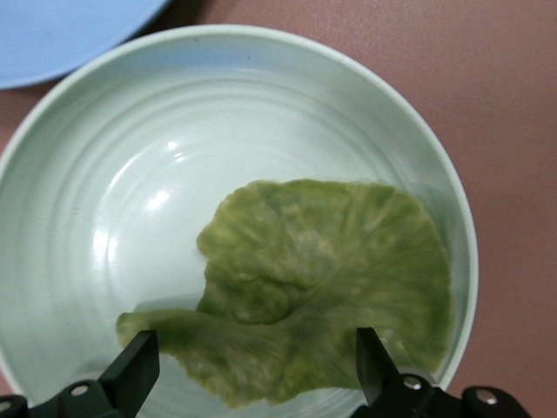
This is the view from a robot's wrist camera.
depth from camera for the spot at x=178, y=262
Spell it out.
sixteen centimetres

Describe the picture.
A green, leaf-like piece of lettuce lies on a pale green plate on a reddish-brown surface, with two black gripper fingers at the bottom and part of a blue item in the top left corner.

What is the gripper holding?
Nothing visible between its fingers

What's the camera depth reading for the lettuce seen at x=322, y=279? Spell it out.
fifteen centimetres

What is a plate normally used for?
It is normally used for serving or holding food.

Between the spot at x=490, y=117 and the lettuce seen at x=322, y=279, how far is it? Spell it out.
ten centimetres

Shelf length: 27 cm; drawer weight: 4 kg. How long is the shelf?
The shelf is 27 cm long.

